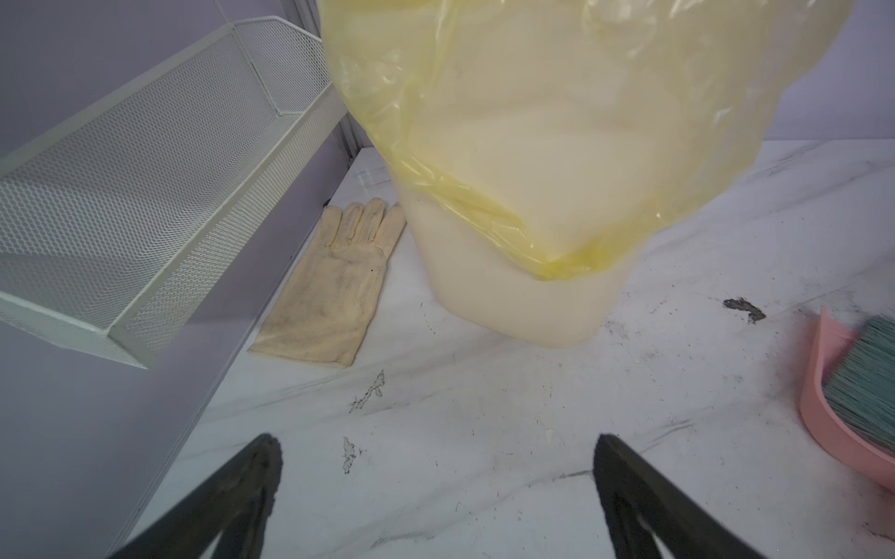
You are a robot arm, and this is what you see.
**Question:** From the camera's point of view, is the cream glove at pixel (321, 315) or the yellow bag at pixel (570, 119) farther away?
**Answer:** cream glove

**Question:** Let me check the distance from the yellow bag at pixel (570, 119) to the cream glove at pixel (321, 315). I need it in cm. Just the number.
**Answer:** 32.3

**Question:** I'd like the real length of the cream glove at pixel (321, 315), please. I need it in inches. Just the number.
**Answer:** 9.2

